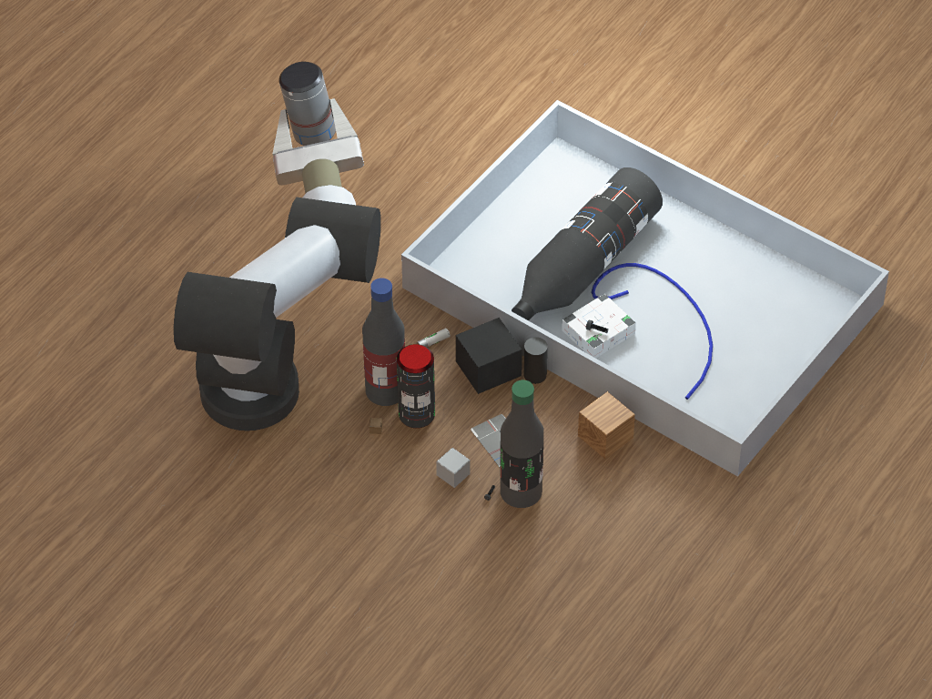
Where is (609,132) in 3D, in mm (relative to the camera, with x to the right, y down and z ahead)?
(221, -335, 4249)

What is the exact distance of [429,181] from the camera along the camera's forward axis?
14.051 ft

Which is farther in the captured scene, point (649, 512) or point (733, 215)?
point (733, 215)

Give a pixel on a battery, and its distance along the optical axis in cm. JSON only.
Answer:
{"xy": [434, 338], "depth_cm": 406.2}

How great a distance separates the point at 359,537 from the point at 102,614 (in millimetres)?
371

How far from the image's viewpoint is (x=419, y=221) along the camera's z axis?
422.9 cm

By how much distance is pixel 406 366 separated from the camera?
152.45 inches

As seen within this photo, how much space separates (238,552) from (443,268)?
1.950 feet

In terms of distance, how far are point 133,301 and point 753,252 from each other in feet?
3.084

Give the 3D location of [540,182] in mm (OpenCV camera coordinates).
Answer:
(115, -260, 4276)

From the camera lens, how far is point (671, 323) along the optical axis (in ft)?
13.425

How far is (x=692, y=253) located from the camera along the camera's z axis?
4.181 metres

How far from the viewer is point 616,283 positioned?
414.3 cm

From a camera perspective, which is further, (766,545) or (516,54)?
(516,54)

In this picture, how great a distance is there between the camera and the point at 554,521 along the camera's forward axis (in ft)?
12.680

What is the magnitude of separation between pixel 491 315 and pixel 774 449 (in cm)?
45.8

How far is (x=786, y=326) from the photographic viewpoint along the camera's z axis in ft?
13.410
